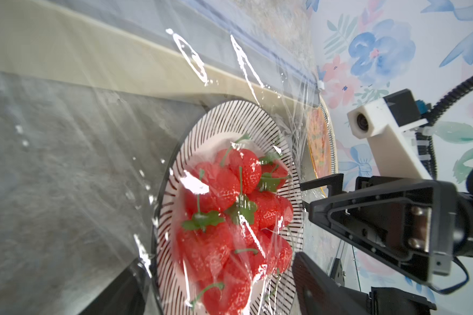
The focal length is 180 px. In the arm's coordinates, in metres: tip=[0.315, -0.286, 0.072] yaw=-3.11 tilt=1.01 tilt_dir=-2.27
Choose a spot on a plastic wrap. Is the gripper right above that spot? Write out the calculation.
Plastic wrap: pixel (99, 75)
Where the gripper would land: (186, 247)
Offset right in the image ≈ -0.056 m
Offset up in the image ≈ 0.101 m
Image right, in the arm's axes = (cos(yaw), sin(yaw)) = (cos(-3.11), sin(-3.11)) = (-1.000, -0.032)
Image up, in the arm's axes = (-sin(yaw), cos(yaw)) = (0.032, -1.000)
Move = offset right × image right + offset up × image up = -0.056 × (-1.000, -0.032) + 0.101 × (0.032, -1.000) = (0.059, -0.099) m
Target = tip + move = (0.315, -0.286) + (0.059, -0.099) = (0.374, -0.385) m
Distance to move = √(0.059² + (-0.099)²) = 0.115 m
Lined up (within 0.02 m)? 0.115 ≥ 0.02, so no
